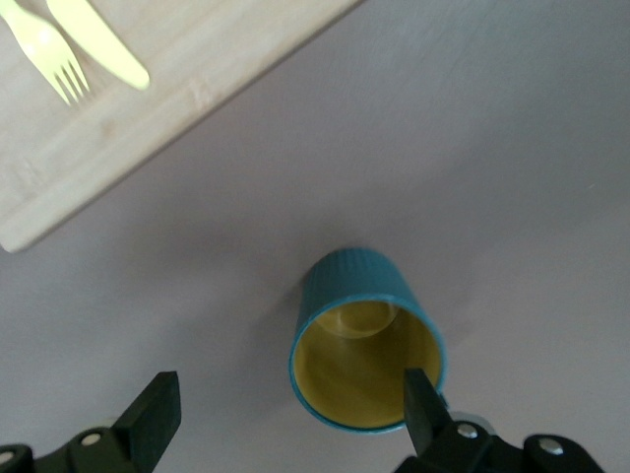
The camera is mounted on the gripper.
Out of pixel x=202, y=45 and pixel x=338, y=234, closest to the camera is pixel x=202, y=45.
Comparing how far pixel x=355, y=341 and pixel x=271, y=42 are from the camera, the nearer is pixel x=271, y=42.
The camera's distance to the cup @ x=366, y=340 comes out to 27.2 cm.
